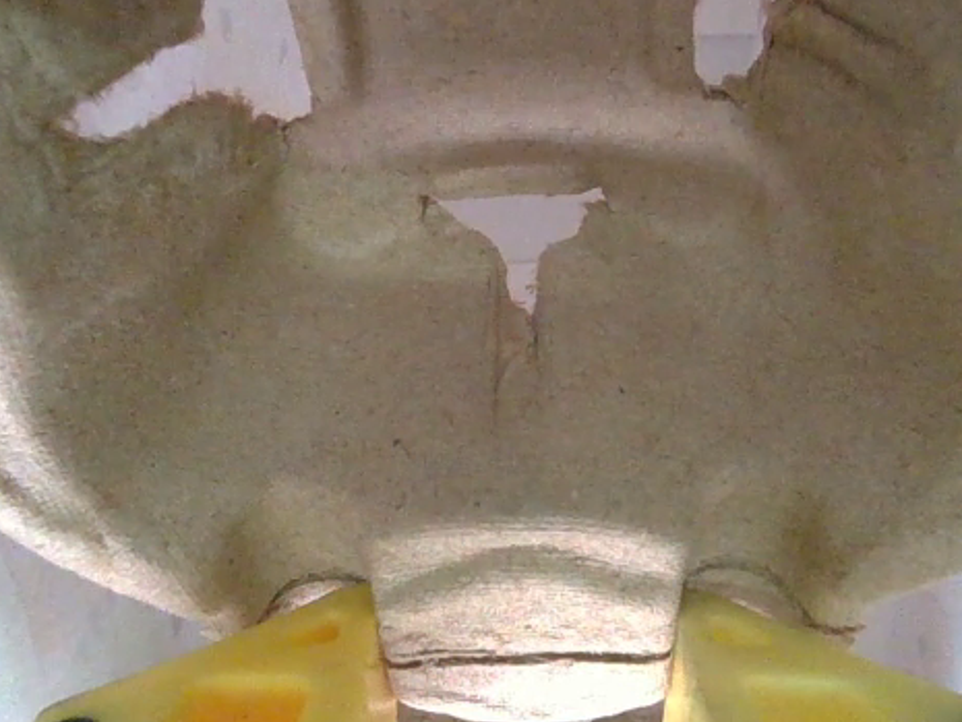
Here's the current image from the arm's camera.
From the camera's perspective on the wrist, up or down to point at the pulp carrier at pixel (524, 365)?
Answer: Up.
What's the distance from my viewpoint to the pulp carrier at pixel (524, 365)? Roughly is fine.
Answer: 9 cm.
